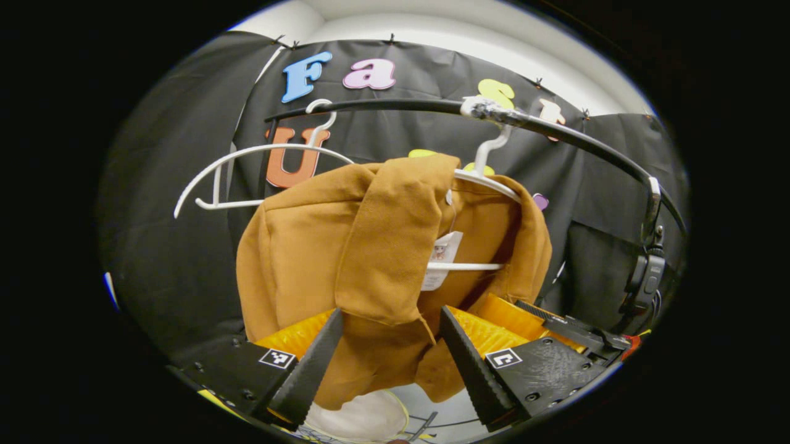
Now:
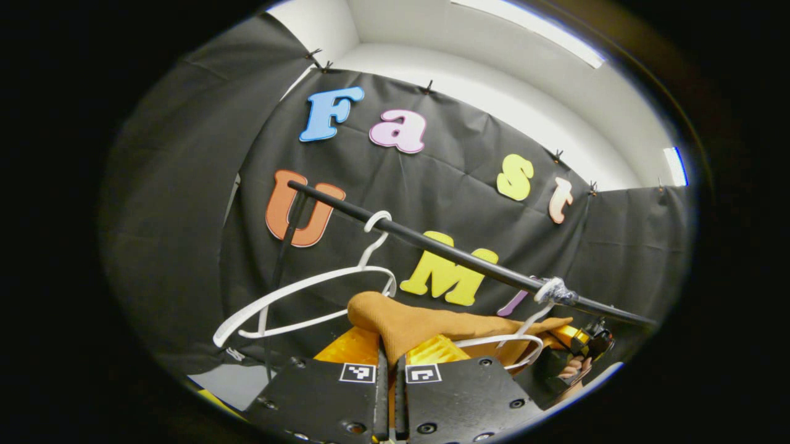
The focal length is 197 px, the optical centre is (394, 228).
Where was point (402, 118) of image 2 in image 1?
[371, 65]
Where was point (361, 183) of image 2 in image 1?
[343, 120]
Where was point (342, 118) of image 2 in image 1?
[316, 76]
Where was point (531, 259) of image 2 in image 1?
[535, 174]
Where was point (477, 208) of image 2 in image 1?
[461, 125]
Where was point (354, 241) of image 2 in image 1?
hidden
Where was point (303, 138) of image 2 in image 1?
[285, 100]
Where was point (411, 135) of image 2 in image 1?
[382, 75]
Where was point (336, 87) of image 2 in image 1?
[306, 57]
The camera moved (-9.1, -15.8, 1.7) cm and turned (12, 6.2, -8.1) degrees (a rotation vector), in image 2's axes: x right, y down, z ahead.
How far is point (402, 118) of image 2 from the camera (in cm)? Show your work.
In image 1: (371, 65)
Lens distortion: too large to triangulate
Estimated depth ≈ 63.8 cm
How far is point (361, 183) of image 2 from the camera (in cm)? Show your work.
In image 1: (343, 120)
Lens distortion: too large to triangulate
Estimated depth ≈ 65.1 cm
